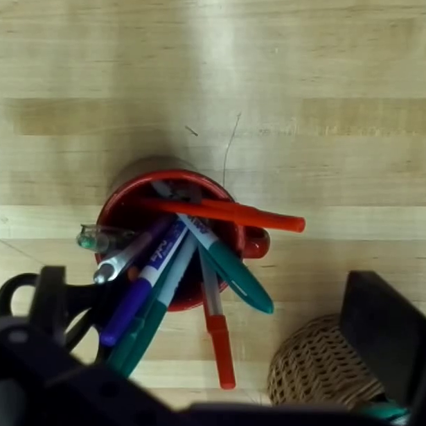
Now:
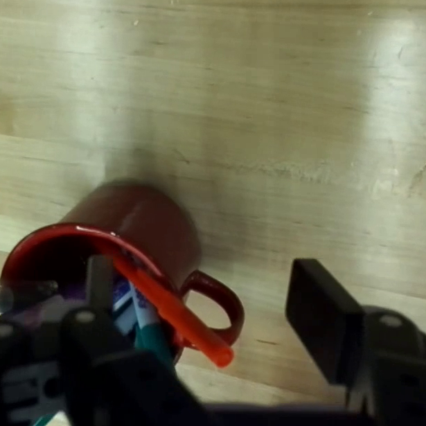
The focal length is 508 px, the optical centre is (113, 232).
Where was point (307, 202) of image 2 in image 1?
[284, 150]
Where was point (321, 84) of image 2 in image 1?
[283, 65]
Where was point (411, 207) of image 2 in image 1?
[351, 142]
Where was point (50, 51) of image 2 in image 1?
[82, 62]
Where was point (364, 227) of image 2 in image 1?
[323, 162]
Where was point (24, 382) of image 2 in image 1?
on the gripper
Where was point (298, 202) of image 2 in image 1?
[278, 151]
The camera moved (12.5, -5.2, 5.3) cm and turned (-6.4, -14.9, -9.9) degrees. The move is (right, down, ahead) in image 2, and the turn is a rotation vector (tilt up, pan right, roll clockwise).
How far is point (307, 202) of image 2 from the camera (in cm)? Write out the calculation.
Match in image 1: (284, 150)
Lens distortion: small
Corrected for the turn = (284, 150) rotated by (6.4, 14.9, 9.9) degrees = (475, 123)
Shift in x = 475 - 307 = 168 px
Pixels from centre = 475 - 113 = 362 px
Depth = (focal length × move right - pixels from centre × move ahead) / shift = (508 × 12.5 - 362 × 5.3) / 168 = (6350 - 1918.6) / 168 = 4431.4 / 168 = 26.4 cm
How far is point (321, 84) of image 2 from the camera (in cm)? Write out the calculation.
Match in image 1: (283, 65)
Lens distortion: small
Corrected for the turn = (283, 65) rotated by (6.4, 14.9, 9.9) degrees = (499, 20)
Shift in x = 499 - 321 = 178 px
Pixels from centre = 499 - 113 = 386 px
Depth = (focal length × move right - pixels from centre × move ahead) / shift = (508 × 12.5 - 386 × 5.3) / 178 = (6350 - 2045.8) / 178 = 4304.2 / 178 = 24.2 cm
